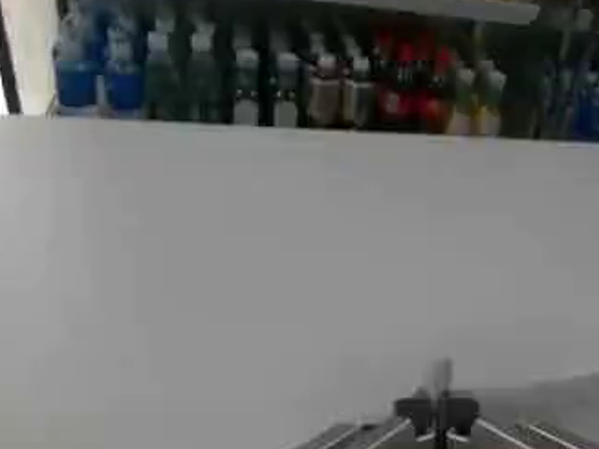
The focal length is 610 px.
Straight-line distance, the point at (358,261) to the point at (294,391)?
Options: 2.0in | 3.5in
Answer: 3.5in
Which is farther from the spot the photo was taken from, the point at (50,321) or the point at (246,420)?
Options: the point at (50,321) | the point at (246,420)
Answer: the point at (50,321)
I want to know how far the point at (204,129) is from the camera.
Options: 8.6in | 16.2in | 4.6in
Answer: 16.2in
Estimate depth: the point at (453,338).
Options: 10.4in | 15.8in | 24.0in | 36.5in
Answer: 10.4in
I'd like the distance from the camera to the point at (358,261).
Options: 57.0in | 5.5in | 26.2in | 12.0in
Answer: 12.0in
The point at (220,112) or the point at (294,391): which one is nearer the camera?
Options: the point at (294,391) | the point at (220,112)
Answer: the point at (294,391)
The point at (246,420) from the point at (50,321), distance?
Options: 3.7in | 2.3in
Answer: 3.7in
